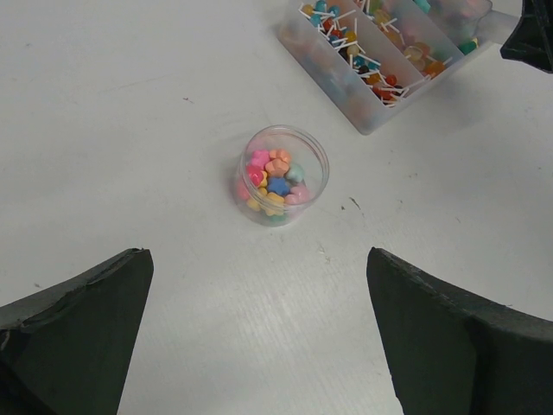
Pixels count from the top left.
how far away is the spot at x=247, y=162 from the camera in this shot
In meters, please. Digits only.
0.376

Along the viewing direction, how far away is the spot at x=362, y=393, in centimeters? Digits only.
35.1

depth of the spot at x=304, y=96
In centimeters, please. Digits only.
44.5

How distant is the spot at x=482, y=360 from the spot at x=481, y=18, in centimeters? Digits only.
48.2

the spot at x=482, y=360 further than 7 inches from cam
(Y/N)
N

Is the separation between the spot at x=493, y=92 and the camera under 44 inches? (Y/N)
Y

